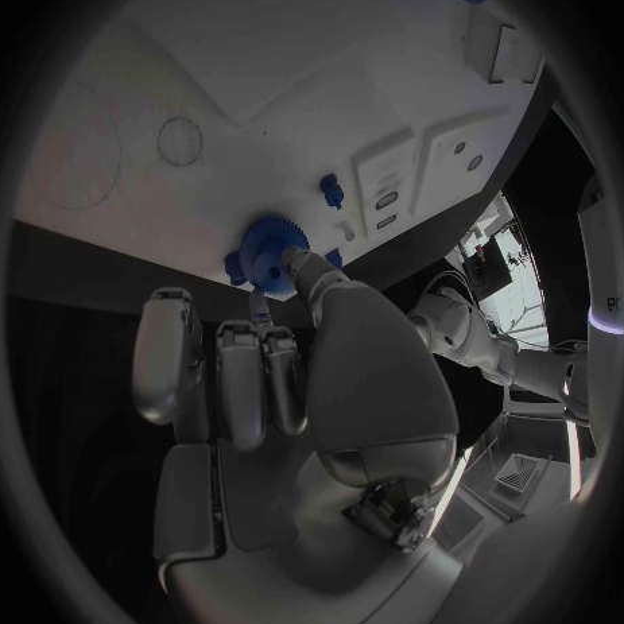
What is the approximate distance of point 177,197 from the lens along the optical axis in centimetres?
8.3

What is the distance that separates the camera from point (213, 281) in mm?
178

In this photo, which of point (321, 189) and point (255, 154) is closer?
point (255, 154)

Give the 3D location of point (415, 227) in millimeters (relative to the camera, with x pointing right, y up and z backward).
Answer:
(167, 108, -253)

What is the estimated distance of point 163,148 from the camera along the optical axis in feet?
0.19

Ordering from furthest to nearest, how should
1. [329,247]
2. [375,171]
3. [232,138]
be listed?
[329,247] > [375,171] > [232,138]

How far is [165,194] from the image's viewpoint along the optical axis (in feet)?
0.25

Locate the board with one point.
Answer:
(260, 80)

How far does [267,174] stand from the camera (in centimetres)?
10.1

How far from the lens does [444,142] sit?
102mm

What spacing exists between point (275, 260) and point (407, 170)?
0.13 meters

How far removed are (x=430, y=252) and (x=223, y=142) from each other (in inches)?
20.12

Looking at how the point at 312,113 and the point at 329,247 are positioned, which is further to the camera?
the point at 329,247

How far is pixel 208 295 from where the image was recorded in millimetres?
201

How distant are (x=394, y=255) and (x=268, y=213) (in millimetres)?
284

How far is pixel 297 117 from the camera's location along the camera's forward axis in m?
0.07

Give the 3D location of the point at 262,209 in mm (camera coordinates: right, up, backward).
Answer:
(-37, 61, -125)

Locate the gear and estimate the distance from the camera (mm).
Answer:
[270, 245], 131 mm

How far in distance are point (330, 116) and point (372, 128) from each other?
1.29 inches
